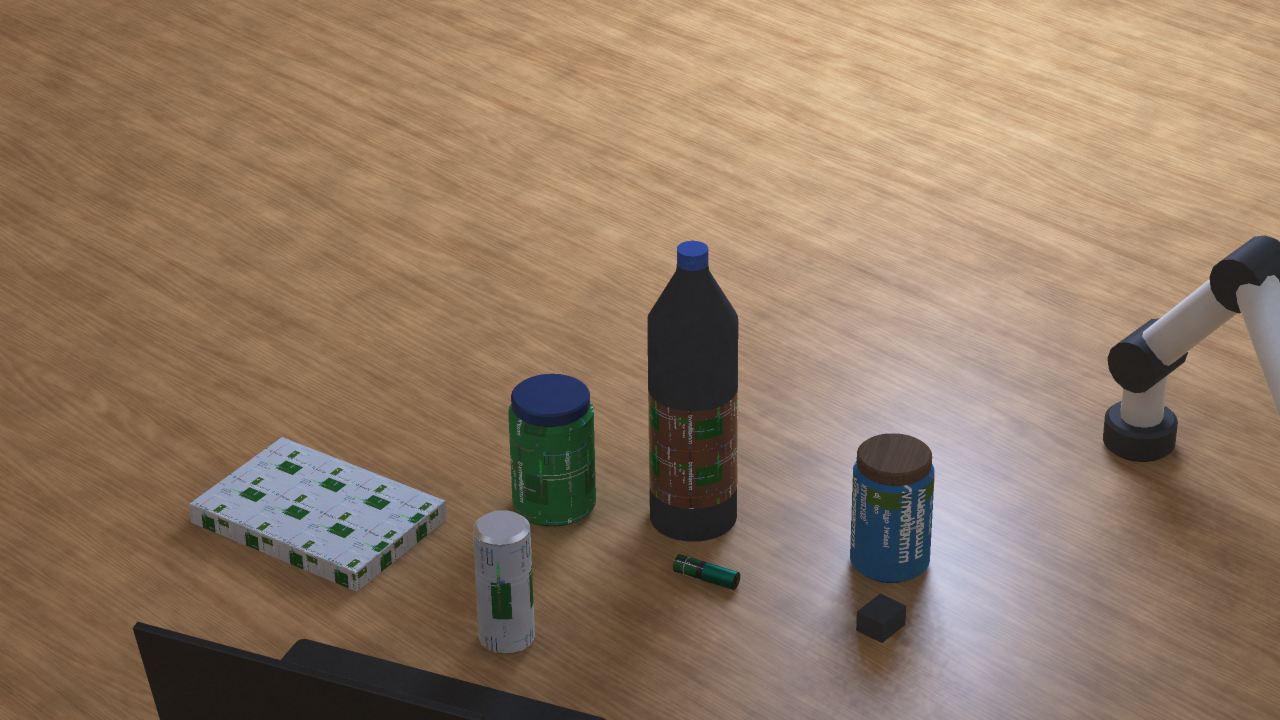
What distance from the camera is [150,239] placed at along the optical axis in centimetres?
323.1

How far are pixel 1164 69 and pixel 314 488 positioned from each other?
142.5 centimetres

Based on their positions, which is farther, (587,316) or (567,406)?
(587,316)

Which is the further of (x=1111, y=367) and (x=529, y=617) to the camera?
(x=1111, y=367)

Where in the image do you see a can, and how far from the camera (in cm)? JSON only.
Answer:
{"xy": [504, 582], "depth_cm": 249.7}

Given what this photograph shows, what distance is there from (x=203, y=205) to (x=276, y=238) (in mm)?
130

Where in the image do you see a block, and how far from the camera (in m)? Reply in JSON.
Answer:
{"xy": [881, 618], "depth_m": 2.549}

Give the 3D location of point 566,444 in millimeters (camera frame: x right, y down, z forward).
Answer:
(-72, 83, 2664)

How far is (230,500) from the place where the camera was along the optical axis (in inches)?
107.25

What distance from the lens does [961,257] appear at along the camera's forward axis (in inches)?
124.79

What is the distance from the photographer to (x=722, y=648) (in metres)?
2.550

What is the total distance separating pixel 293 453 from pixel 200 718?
20.93 inches

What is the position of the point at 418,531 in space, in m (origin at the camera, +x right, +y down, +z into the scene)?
(-0.221, 0.171, 2.694)

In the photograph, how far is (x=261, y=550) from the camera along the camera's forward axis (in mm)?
2688

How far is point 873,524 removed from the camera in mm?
2596

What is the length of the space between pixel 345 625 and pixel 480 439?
0.338 m

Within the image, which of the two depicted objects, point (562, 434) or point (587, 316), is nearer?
point (562, 434)

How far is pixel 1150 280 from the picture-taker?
3.119 metres

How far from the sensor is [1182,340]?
2711mm
